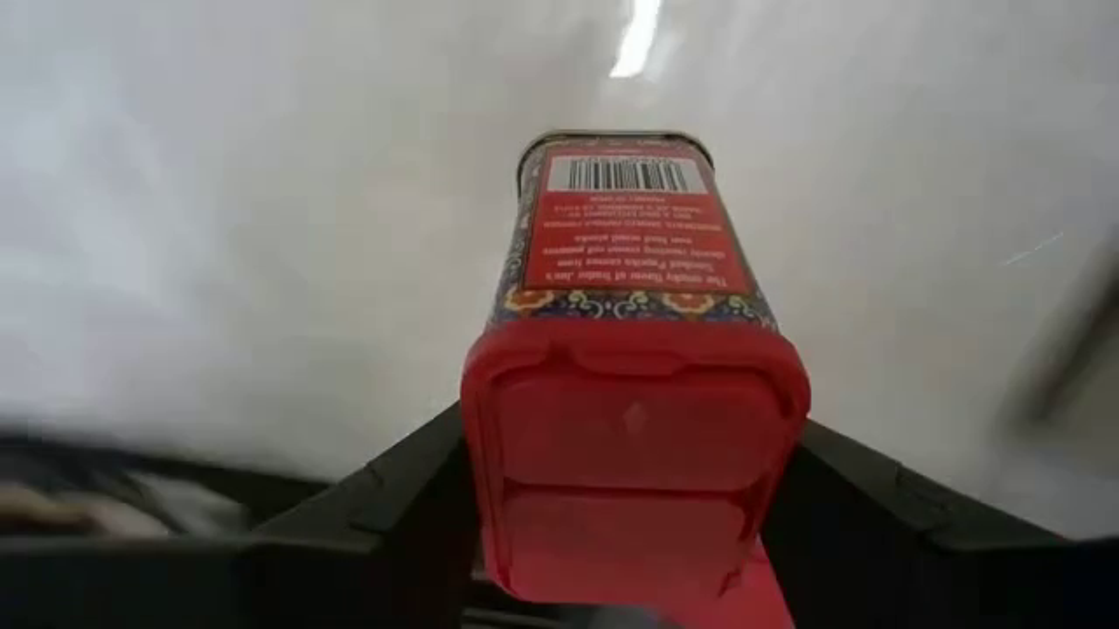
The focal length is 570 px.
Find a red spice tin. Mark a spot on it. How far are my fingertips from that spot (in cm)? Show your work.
Where the fingertips would meet: pixel (617, 419), depth: about 11.0 cm
Red spice tin: pixel (628, 378), depth: about 6.9 cm
Forward = object depth - fingertip depth = 6.9 - 11.0 = -4.1 cm
Right of the fingertips: about -0.2 cm
Down from the fingertips: about -1.2 cm
Distance = sqrt(forward^2 + right^2 + down^2) = sqrt((-4.1)^2 + (-0.2)^2 + (-1.2)^2) = 4.3 cm
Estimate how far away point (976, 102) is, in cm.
23.8
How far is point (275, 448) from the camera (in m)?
0.292
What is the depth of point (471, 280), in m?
0.261
